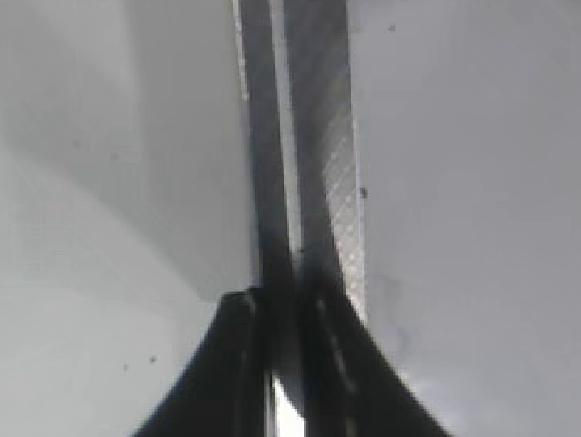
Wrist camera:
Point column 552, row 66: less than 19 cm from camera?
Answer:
yes
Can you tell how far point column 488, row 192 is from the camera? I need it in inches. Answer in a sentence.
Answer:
Point column 488, row 192 sits 4.8 in from the camera.
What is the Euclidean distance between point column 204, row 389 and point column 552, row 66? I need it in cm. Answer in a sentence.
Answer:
Point column 552, row 66 lies at a distance from point column 204, row 389 of about 6.8 cm.
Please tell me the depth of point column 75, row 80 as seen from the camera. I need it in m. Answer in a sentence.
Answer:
Looking through the camera, point column 75, row 80 is about 0.109 m away.
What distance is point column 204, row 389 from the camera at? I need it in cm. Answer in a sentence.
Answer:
Seen from the camera, point column 204, row 389 lies at a depth of 8.9 cm.
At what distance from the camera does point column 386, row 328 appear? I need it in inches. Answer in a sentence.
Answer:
From the lens, point column 386, row 328 is about 5.1 in away.
